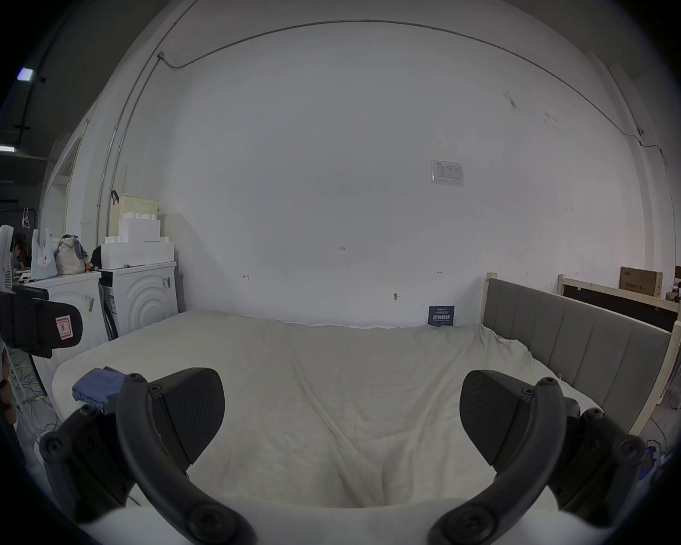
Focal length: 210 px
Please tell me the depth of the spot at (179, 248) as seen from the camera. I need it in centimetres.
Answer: 140
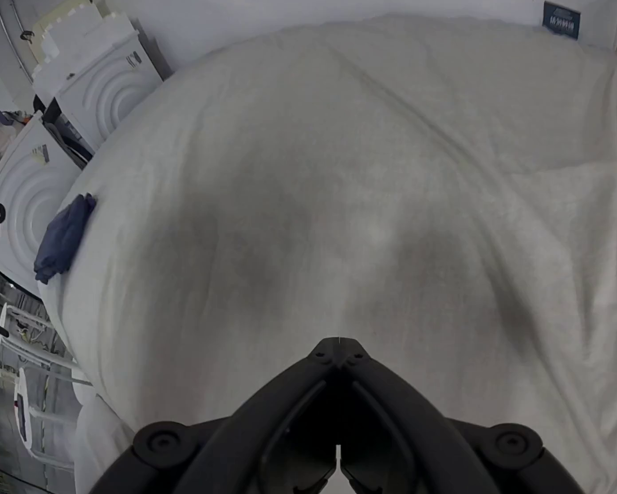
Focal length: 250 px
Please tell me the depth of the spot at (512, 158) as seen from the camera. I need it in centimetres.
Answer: 19
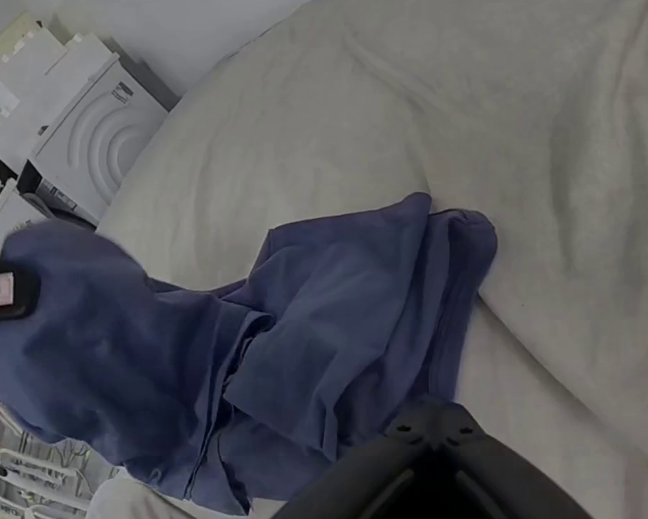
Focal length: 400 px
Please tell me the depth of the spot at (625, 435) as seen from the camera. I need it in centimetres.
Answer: 13
